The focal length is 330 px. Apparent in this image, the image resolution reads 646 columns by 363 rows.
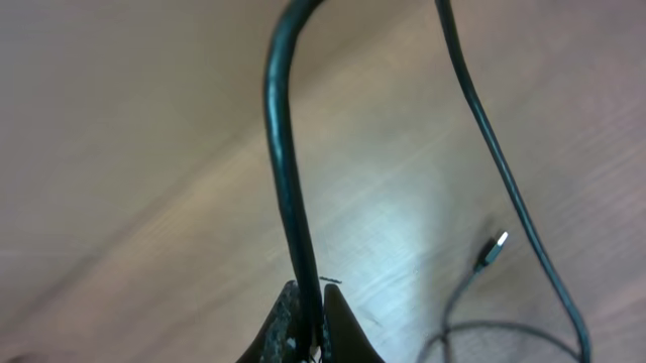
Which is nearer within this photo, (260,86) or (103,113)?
(103,113)

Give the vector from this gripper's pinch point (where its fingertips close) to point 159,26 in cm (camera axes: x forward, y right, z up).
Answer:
(17.2, -13.1, 16.1)

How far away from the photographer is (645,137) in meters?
0.311

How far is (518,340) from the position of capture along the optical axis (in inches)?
12.17

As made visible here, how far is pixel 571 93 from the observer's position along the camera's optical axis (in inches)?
13.33

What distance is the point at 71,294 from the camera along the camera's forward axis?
49.9 cm

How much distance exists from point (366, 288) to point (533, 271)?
16.6 cm

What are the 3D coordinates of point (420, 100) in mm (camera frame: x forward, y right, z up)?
(389, 119, 95)

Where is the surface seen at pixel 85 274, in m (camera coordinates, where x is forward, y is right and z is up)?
(0.498, -0.361, -0.146)

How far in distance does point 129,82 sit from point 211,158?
0.167m

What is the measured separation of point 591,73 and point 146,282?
59.9 centimetres

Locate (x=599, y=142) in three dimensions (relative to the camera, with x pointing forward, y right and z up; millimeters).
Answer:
(322, 277, 37)

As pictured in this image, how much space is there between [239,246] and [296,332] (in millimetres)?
375

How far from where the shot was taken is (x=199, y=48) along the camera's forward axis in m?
0.303

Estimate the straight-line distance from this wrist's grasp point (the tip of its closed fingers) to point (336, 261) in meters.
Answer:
0.292

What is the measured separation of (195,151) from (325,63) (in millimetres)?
200

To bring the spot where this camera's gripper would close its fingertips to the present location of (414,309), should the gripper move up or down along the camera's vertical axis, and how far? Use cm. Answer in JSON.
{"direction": "down", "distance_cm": 10.1}

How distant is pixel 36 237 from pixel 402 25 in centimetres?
52.0

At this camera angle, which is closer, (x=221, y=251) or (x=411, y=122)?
(x=411, y=122)

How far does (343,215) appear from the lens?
1.276 feet

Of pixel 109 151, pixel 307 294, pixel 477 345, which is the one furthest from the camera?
pixel 109 151

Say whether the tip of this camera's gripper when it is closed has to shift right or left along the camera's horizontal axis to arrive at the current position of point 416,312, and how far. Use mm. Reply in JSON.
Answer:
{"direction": "right", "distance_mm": 101}

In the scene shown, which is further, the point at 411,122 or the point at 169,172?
the point at 169,172

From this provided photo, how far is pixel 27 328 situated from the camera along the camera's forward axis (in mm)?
514

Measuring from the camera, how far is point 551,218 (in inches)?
12.64

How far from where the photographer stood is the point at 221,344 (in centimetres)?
40.4

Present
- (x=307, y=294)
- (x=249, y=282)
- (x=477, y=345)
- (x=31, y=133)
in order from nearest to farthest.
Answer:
(x=307, y=294), (x=31, y=133), (x=477, y=345), (x=249, y=282)
